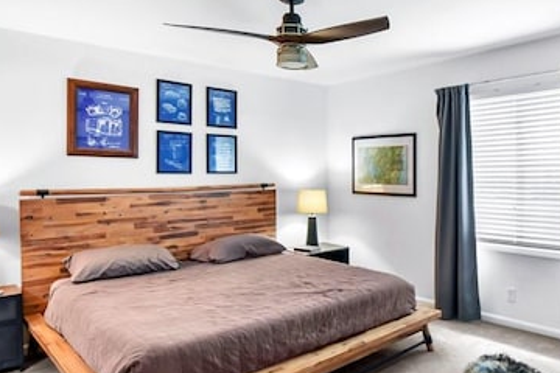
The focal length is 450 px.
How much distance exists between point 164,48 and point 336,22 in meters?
1.77

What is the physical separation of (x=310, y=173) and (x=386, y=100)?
53.8 inches

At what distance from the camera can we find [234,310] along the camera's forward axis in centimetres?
288

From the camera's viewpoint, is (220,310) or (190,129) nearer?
(220,310)

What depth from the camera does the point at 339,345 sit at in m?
2.96

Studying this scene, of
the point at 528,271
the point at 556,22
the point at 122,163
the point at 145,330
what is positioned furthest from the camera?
the point at 122,163

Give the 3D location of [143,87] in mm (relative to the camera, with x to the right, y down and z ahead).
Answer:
(-1240, -941, 4527)

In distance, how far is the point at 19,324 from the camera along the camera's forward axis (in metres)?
3.65

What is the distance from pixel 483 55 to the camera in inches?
158

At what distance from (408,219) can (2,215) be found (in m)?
3.63

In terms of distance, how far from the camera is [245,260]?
4.47m

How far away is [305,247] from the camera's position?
514 cm

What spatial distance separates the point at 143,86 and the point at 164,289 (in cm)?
206

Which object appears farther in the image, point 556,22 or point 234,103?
point 234,103

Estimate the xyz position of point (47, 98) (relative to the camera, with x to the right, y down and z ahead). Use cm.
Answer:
(-187, -74, 410)

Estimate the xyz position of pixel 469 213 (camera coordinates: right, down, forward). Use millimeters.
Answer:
(1792, 259, 4070)

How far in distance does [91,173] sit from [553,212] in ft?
13.1

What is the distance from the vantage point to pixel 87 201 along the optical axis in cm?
424

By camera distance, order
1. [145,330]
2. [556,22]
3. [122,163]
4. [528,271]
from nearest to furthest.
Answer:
[145,330], [556,22], [528,271], [122,163]

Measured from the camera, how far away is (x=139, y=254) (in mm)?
4032

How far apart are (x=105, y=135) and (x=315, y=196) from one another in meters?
2.23

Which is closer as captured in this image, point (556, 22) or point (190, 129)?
point (556, 22)

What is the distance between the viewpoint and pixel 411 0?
286 centimetres
